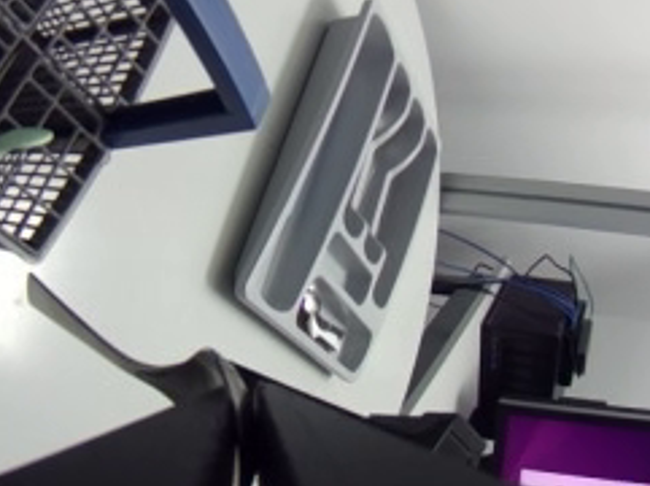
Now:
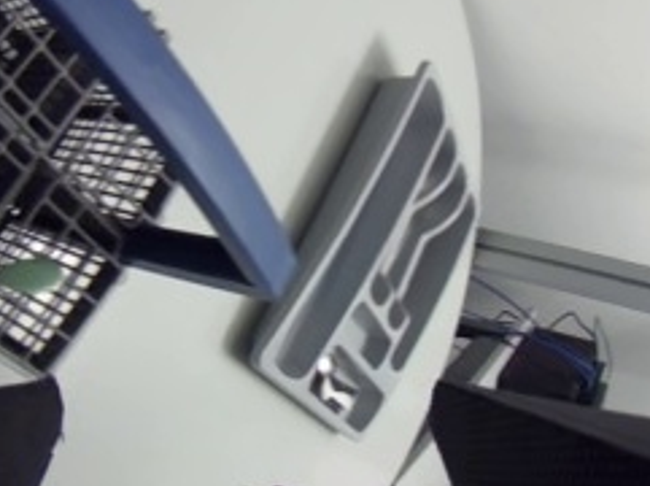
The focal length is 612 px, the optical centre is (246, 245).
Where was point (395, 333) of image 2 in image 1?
[374, 267]
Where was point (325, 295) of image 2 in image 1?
[301, 223]
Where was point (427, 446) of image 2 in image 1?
[422, 393]
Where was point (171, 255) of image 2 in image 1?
[154, 116]
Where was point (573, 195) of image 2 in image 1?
[531, 134]
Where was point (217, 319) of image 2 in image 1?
[199, 251]
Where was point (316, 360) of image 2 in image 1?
[300, 295]
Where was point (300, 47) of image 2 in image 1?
out of view
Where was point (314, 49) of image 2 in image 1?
out of view
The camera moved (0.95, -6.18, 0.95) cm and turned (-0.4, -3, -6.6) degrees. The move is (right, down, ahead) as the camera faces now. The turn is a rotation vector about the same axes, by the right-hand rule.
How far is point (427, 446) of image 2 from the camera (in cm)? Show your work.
Match in image 1: (422, 393)
Lens distortion: too large to triangulate
Depth ~ 104.2 cm
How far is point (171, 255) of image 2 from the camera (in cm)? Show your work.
Match in image 1: (154, 116)
Lens distortion: small
With the camera's turn undone = (154, 116) rotated by (0.4, 3, 6.6) degrees = (202, 104)
Disparity in y = 104 - 255 = -151 px
Pixels from centre = 104 - 245 = -141 px
Depth = (focal length * move down - pixels from centre * move ahead) / disparity = (612 * (-6.18) - (-141) * 0.95) / (-151) = (-3782.16 - (-133.95)) / (-151) = -3648.21 / (-151) = 24.2 cm
